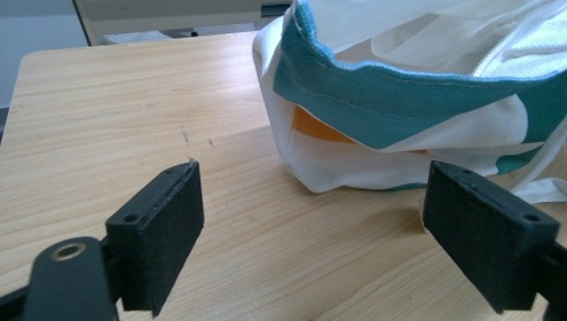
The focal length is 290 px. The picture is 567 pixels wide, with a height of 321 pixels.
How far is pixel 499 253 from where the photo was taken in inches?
2.66

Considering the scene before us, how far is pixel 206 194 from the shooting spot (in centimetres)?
22.8

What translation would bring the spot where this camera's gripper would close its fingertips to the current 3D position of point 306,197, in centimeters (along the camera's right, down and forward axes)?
(0.9, 2.2, 12.1)

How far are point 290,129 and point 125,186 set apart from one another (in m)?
0.140

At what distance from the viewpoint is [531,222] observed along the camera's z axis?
0.201 feet

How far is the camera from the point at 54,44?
3.657ft

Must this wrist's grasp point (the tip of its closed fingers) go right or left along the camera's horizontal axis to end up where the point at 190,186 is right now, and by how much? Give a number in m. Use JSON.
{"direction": "left", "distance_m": 0.038}

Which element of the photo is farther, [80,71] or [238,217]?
[80,71]

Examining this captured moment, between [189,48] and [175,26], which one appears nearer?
[189,48]

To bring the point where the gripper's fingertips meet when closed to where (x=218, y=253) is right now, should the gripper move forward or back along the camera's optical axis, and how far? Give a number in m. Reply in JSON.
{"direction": "forward", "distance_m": 0.077}

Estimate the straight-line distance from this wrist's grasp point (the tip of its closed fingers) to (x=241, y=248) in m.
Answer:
0.103

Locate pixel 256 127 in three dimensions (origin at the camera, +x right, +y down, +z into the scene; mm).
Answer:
(-29, -34, 304)

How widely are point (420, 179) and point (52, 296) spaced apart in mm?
232

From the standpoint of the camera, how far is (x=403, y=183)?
23.2 centimetres

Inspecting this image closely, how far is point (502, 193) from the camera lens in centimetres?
7.4

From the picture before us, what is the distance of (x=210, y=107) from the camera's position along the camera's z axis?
0.328 meters

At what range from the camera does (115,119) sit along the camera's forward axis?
29.6 cm

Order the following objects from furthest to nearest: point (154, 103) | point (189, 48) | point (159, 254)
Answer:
point (189, 48) > point (154, 103) > point (159, 254)

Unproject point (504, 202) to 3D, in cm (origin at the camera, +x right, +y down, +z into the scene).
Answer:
(5.4, 1.0, 7.0)

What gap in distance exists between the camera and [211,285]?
6.82 inches

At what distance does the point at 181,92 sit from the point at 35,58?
0.227 m

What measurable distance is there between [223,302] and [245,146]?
0.148 meters

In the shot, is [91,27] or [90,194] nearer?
[90,194]

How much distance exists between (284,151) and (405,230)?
10.8cm

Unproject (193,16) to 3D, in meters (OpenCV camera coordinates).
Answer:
(-0.424, -0.674, 1.350)

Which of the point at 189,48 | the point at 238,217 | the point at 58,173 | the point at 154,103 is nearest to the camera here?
the point at 238,217

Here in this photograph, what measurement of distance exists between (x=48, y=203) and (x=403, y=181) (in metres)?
0.267
